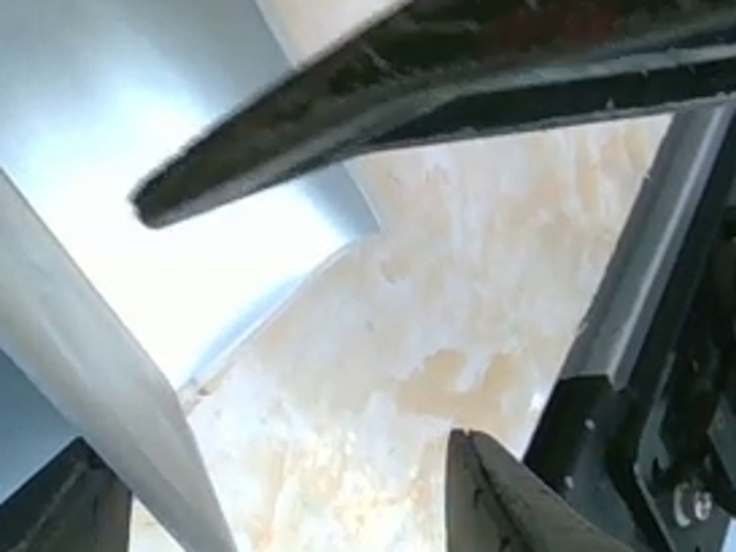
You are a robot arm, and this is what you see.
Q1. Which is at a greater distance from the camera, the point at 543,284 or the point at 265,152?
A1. the point at 543,284

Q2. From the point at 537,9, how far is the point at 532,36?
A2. 0.2 centimetres

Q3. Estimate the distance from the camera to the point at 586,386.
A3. 33.6 centimetres

